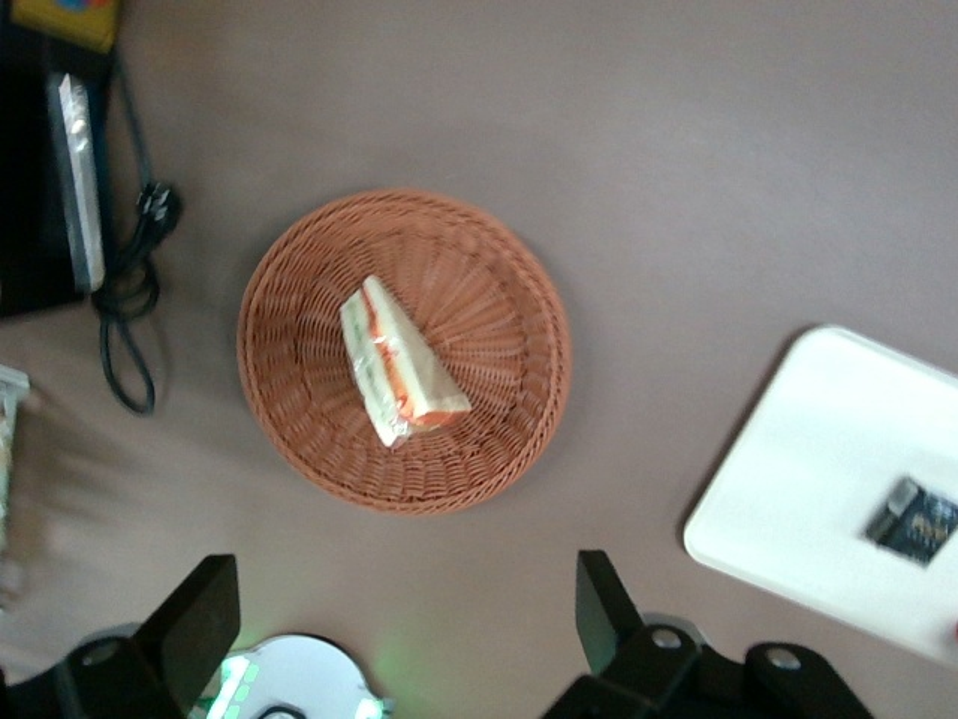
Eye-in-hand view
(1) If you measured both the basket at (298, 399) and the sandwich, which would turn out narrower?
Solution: The sandwich.
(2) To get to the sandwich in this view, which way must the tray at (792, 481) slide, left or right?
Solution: Left.
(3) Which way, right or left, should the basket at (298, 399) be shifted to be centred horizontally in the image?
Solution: Right.
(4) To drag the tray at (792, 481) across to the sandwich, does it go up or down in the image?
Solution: Up.
